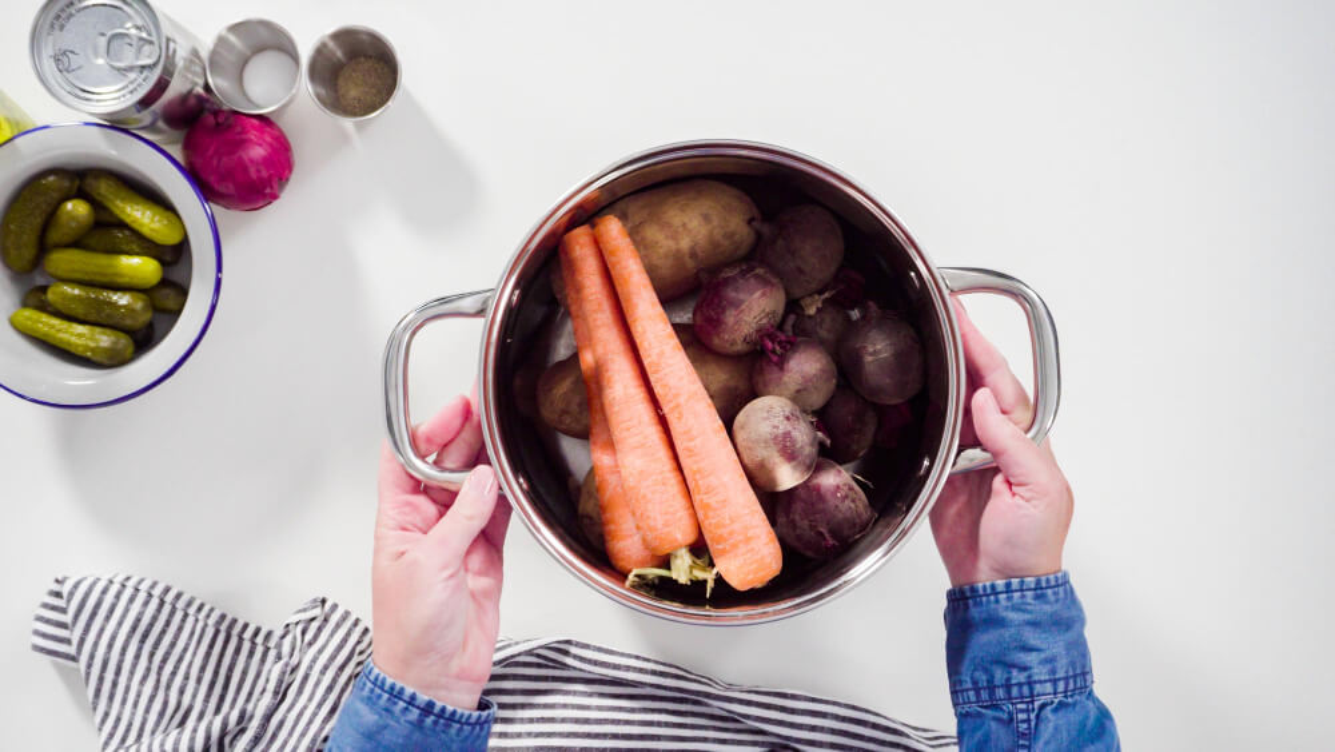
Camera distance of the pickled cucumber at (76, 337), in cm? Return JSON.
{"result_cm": 54.5}
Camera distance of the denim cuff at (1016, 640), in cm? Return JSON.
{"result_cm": 50.7}
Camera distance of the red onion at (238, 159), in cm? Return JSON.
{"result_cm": 56.4}
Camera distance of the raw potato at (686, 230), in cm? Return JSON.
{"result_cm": 52.3}
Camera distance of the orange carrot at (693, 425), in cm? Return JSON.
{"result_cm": 51.9}
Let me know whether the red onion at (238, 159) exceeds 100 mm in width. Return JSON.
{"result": false}
